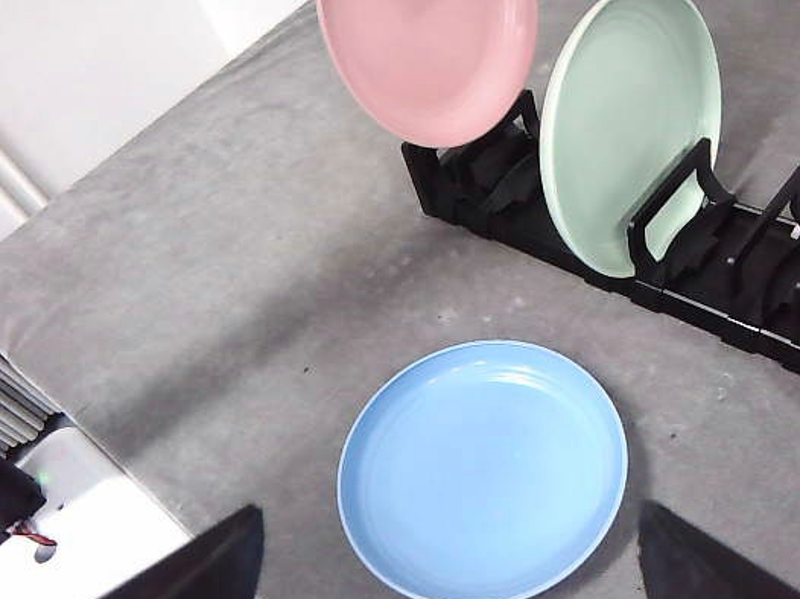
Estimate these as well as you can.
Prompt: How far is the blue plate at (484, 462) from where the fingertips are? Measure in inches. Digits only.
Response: 14.1

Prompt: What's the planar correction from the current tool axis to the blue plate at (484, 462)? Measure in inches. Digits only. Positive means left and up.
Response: (-0.9, -6.6)

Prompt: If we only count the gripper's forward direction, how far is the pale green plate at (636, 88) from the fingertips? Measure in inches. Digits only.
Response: 16.7

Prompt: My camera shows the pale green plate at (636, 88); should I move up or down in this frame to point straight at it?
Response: up

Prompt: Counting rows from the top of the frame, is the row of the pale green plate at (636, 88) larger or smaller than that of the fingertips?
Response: smaller

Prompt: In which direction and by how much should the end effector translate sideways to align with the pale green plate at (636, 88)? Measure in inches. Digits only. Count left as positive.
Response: -5.2

